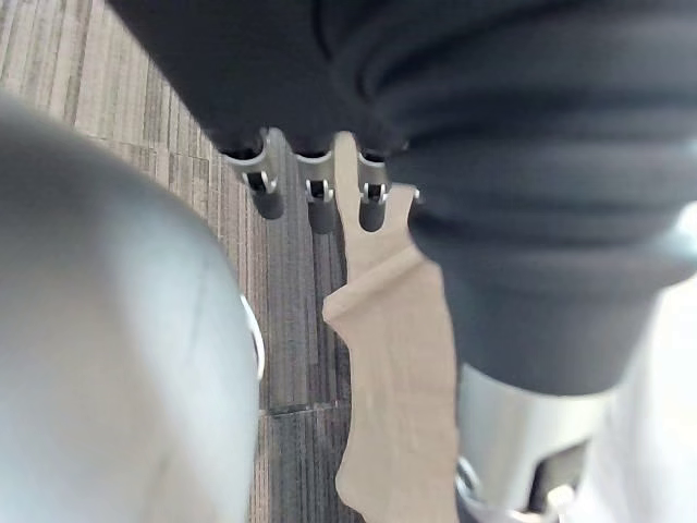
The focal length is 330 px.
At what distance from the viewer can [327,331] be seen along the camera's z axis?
626mm

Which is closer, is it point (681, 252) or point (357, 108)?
point (681, 252)

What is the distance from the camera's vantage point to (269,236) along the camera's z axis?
60.6 centimetres

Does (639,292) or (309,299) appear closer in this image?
(639,292)

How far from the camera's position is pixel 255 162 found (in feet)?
0.441

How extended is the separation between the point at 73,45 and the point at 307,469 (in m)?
0.765

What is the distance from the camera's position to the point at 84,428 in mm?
102

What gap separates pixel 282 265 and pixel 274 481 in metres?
0.362

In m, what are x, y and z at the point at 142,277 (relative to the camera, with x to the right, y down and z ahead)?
(-0.084, 0.002, 0.128)

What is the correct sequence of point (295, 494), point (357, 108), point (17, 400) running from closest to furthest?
point (357, 108) → point (17, 400) → point (295, 494)

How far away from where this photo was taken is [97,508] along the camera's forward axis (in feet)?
0.321

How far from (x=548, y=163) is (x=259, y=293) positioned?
0.574 metres

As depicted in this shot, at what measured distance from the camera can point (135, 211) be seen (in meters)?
0.138

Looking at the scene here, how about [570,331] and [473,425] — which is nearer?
[570,331]

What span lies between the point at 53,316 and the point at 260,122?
0.310 ft

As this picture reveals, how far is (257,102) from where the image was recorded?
0.260 feet

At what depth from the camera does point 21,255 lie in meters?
0.110

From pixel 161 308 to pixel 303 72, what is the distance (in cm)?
10.5

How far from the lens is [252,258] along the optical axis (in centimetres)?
58.4

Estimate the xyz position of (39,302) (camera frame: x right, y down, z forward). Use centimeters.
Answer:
(-10.4, 1.0, 10.7)

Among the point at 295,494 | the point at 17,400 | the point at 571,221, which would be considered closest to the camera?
the point at 571,221

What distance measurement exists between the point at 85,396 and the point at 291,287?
50.2 centimetres

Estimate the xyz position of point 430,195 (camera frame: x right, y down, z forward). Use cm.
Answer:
(1.3, -1.4, 6.0)
